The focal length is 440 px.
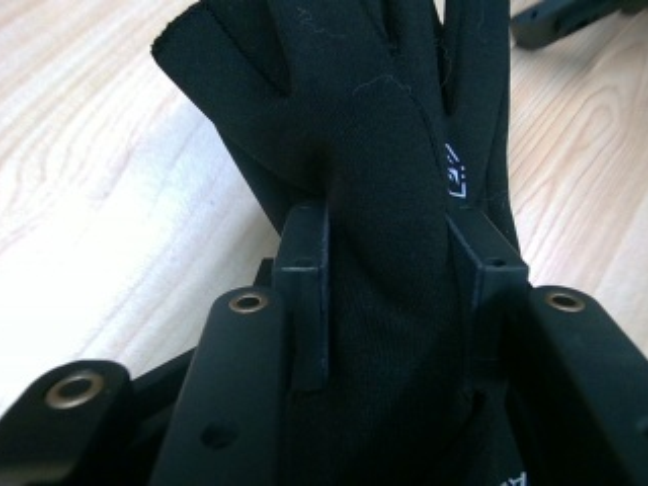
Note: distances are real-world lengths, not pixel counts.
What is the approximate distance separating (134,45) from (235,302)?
15.4cm

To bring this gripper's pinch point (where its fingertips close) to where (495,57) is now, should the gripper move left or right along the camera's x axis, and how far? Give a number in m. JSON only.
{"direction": "right", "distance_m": 0.031}

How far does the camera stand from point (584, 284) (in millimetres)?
170

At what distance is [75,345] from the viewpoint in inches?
5.72

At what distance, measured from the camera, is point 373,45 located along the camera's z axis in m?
0.097

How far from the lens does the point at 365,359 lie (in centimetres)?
9.2

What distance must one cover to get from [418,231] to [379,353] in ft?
0.088

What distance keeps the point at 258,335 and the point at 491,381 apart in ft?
0.166

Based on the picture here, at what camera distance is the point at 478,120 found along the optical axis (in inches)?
4.58

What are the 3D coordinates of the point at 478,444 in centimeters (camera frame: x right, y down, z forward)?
(3.3, 4.3, 9.2)

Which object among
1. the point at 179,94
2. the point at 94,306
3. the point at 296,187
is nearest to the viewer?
the point at 296,187

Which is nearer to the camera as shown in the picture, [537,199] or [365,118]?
[365,118]

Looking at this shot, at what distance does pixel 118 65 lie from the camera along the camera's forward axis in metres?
0.179

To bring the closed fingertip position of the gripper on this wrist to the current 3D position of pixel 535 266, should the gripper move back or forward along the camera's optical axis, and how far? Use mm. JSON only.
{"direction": "forward", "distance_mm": 58}

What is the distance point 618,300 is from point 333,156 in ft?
0.467

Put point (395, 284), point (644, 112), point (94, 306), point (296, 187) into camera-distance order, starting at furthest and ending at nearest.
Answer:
point (644, 112) > point (94, 306) > point (296, 187) > point (395, 284)

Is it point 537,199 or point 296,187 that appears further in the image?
point 537,199

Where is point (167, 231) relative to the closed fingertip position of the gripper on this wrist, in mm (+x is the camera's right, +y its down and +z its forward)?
(-73, -10, 48)

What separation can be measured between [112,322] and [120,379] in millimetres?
96

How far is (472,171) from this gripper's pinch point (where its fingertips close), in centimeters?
3.4

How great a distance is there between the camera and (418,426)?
0.091 metres

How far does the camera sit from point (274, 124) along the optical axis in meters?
0.103

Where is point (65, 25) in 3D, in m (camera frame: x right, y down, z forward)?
(-0.104, -0.088, 0.183)

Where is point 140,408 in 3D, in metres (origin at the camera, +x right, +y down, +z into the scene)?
(-0.028, 0.025, 0.068)

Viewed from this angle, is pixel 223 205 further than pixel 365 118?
Yes

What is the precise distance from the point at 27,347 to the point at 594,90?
0.846 ft

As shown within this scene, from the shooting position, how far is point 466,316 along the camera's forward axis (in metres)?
0.086
